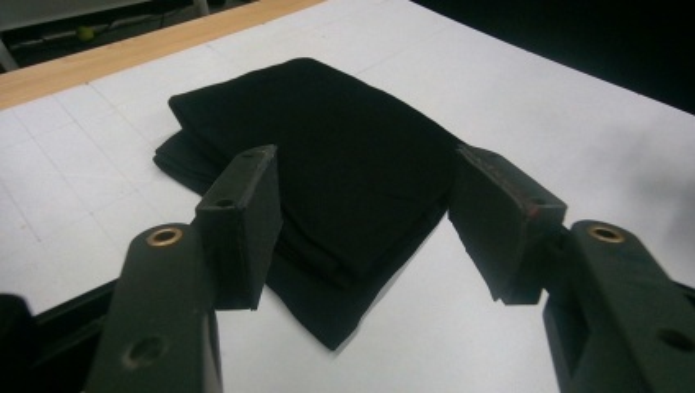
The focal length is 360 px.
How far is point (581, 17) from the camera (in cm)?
46.2
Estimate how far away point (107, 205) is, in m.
0.23
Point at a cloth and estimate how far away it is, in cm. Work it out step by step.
Pixel: (366, 153)
Edge pixels: (196, 90), (409, 256)
Apparent span = sqrt((409 - 196)**2 + (256 - 90)**2) = 270 px
True span ~ 19.2 cm
Depth = focal length * true span / apparent span = 360 * 19.2 / 270 = 25.6 cm
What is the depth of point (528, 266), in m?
0.08
